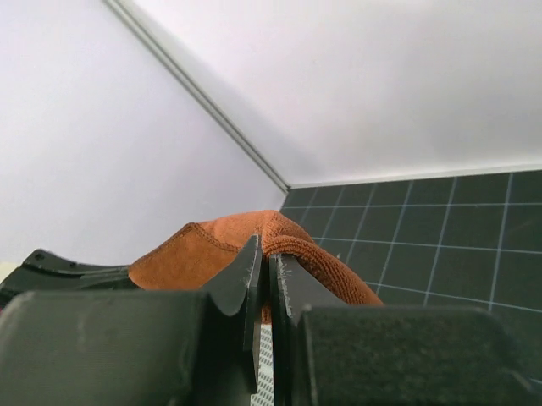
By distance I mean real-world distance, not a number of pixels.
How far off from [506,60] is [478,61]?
4.0 centimetres

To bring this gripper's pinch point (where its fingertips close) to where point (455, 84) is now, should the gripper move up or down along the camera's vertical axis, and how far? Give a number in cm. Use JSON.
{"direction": "up", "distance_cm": 24.3}

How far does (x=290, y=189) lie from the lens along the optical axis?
1.170 meters

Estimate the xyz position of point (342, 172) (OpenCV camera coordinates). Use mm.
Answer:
(212, -92, 1002)

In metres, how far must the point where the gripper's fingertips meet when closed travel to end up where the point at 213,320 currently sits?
0.106

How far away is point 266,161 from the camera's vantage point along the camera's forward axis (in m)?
1.137

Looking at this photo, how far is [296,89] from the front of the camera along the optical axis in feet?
2.661

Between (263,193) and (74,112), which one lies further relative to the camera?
(263,193)

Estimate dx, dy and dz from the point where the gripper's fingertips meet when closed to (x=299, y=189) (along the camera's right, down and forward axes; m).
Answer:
(0.095, -0.065, 0.986)

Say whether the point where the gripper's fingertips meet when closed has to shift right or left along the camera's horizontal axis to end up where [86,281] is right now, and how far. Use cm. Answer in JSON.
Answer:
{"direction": "left", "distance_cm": 16.2}

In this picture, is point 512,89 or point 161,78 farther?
point 161,78

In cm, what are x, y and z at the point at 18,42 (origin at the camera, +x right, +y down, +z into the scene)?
(-53.7, -33.9, 69.5)

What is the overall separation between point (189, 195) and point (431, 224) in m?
0.641

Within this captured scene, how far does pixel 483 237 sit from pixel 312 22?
0.545m

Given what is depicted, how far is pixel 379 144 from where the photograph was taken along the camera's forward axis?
0.841 meters

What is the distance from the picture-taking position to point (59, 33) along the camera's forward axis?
0.745m

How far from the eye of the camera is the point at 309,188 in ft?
3.624

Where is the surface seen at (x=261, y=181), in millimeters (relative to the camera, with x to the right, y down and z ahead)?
(-38, -73, 1146)

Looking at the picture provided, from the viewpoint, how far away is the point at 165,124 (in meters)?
0.912

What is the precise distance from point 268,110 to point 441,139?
0.446 meters

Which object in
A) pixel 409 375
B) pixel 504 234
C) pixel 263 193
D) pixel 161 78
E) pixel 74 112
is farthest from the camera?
pixel 263 193

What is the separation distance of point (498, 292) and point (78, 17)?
1058 millimetres

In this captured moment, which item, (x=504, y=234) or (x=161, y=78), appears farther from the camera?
(x=161, y=78)

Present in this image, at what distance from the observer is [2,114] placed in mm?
677

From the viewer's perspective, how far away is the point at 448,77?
2.027 ft

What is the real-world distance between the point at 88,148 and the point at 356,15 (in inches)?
25.80

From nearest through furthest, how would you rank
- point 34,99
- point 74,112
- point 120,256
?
point 34,99 → point 74,112 → point 120,256
